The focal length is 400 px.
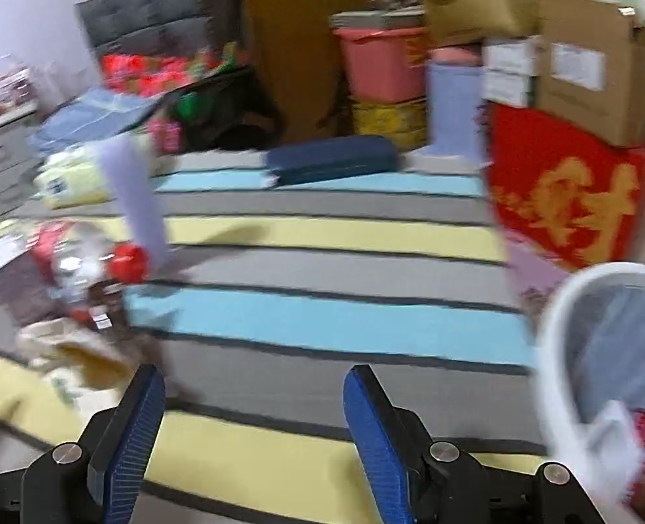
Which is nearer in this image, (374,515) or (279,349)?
(374,515)

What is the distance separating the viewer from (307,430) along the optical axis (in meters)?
0.182

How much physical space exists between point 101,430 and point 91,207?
15.92 inches

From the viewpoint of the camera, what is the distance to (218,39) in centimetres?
75.7

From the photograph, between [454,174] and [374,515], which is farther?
[454,174]

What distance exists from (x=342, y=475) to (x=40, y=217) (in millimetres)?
449

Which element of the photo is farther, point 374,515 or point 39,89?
point 39,89

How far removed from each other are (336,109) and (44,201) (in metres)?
0.873

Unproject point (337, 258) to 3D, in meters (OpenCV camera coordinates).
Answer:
(0.011, -0.002, 0.295)

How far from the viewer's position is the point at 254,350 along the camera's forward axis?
22.6 cm

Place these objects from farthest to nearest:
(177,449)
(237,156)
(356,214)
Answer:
(237,156) > (356,214) > (177,449)

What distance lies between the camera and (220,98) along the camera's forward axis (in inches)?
30.32

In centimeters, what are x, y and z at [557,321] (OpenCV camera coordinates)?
(14.6, 3.4, 21.6)

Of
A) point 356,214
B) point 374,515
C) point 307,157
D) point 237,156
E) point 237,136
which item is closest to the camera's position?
point 374,515

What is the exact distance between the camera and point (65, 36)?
112.0 centimetres

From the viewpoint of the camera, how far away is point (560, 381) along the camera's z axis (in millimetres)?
182

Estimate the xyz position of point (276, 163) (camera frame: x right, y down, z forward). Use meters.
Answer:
(-0.045, -0.100, 0.397)

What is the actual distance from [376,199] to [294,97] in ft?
2.558

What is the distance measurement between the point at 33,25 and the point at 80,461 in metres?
1.696

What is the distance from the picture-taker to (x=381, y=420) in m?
0.086

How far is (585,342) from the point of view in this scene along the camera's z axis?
28.2 cm

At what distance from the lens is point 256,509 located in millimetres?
148

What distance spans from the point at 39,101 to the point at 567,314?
4.645 ft
